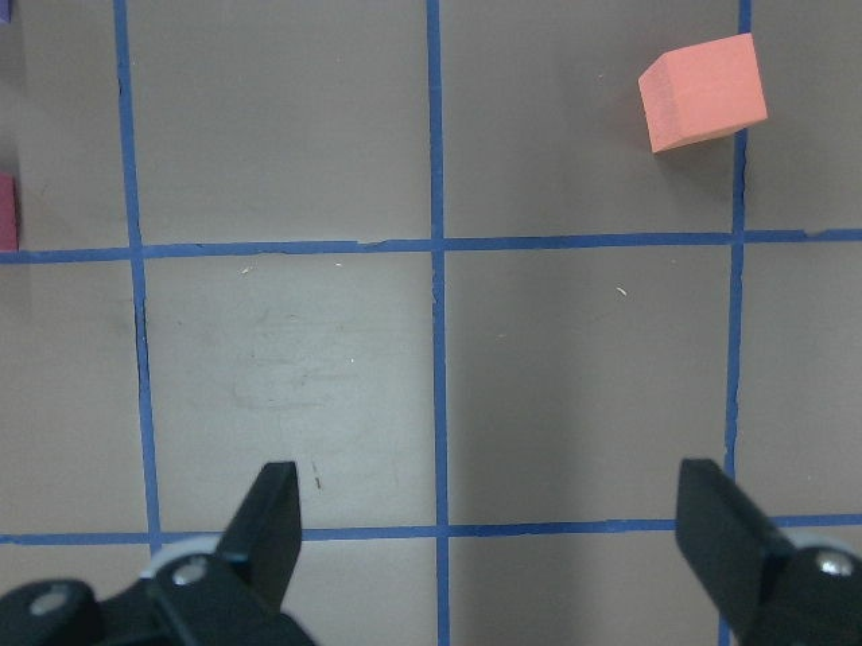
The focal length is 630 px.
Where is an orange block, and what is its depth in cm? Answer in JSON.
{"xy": [702, 93], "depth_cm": 43.1}
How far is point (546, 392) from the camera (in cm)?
51.5
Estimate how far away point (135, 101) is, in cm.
48.7
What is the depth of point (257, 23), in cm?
48.1
